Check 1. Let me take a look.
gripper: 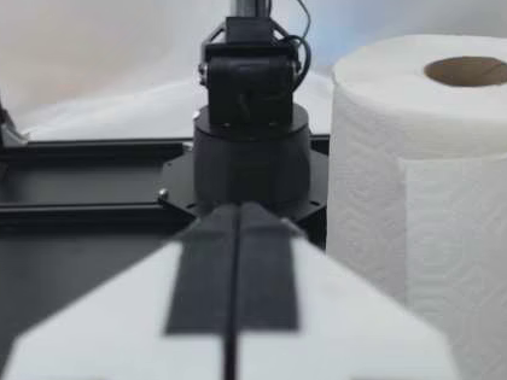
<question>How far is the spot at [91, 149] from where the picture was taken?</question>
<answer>about 98.2 cm</answer>
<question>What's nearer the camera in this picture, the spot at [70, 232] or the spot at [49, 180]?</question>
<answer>the spot at [70, 232]</answer>
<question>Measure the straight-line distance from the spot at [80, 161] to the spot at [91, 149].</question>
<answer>about 2.1 cm</answer>
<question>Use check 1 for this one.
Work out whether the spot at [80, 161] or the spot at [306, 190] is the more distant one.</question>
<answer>the spot at [80, 161]</answer>
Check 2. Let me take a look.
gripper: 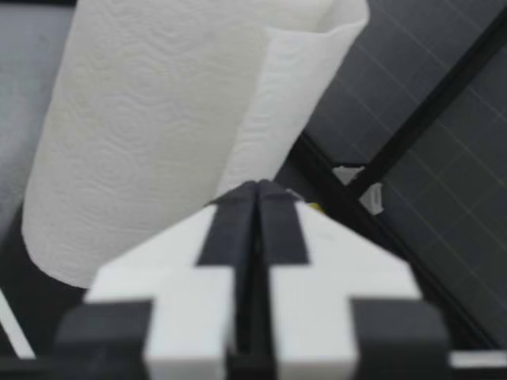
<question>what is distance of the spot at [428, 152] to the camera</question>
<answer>about 61.0 cm</answer>
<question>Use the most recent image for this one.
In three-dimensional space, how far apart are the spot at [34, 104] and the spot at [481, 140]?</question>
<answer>about 48.2 cm</answer>
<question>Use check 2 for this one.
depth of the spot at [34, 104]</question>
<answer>about 51.4 cm</answer>
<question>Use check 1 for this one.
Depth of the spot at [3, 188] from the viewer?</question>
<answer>about 90.3 cm</answer>
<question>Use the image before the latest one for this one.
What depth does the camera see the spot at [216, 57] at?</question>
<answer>about 78.2 cm</answer>
